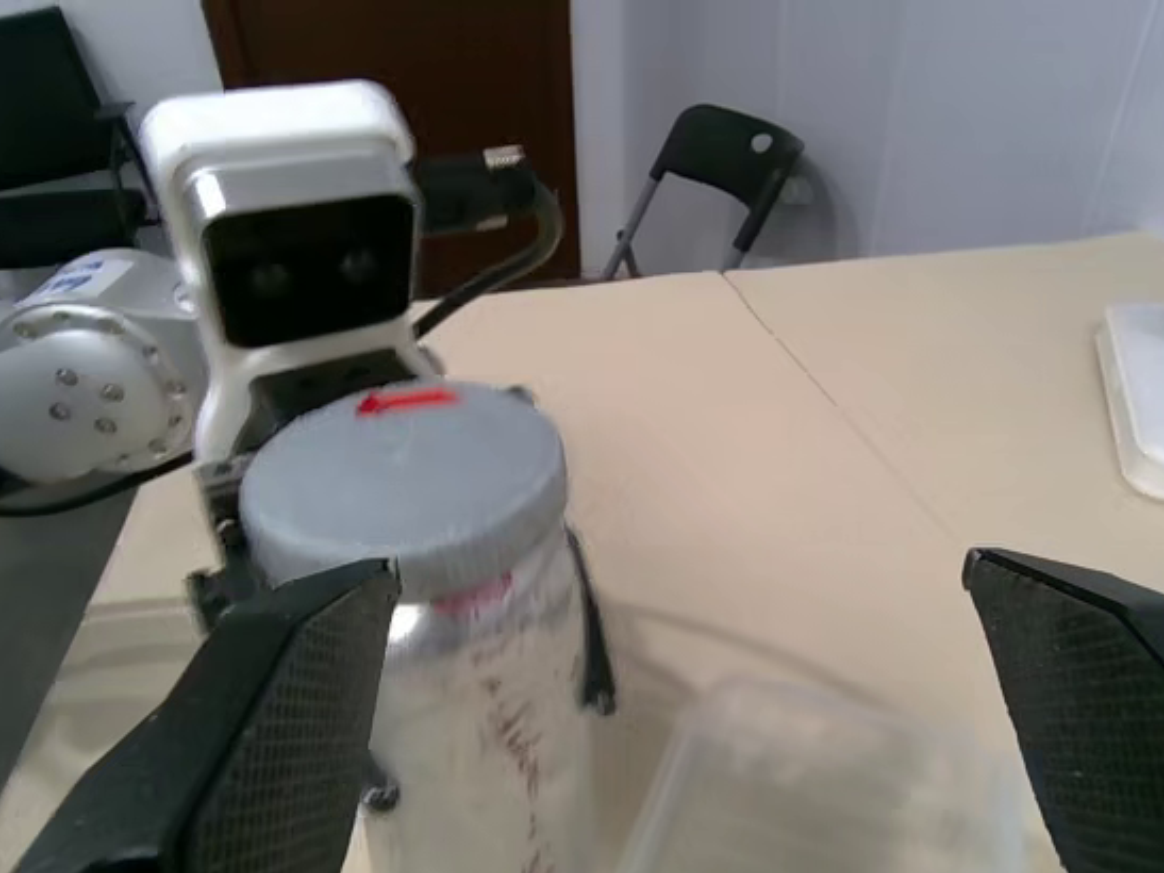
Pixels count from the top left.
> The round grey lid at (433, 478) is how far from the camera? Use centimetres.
Roughly 13.7 centimetres from the viewpoint.
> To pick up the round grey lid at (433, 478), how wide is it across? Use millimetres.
52 millimetres or so.
